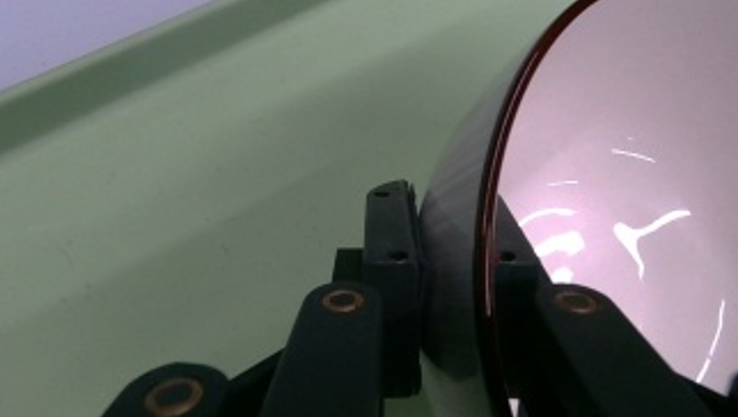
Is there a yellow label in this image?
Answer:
no
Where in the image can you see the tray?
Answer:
<124, 257>
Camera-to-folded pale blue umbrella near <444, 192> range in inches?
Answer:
no folded pale blue umbrella in view
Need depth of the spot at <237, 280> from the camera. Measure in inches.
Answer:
4.8 in
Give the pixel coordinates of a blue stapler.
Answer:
no blue stapler visible
